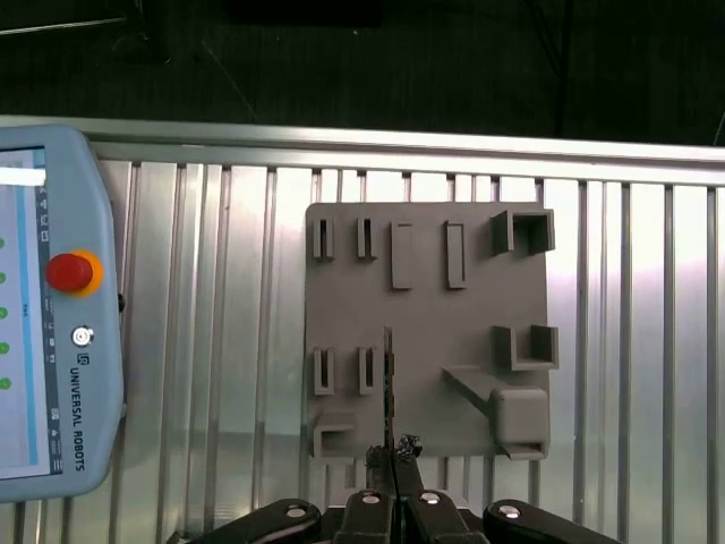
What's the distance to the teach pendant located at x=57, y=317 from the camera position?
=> 0.347 metres
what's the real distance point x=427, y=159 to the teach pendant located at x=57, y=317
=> 0.330 metres
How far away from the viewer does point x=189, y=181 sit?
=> 0.388 metres
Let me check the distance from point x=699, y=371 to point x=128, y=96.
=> 1.327 metres
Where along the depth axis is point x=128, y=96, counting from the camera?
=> 1.173 metres
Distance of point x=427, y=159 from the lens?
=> 0.396 metres
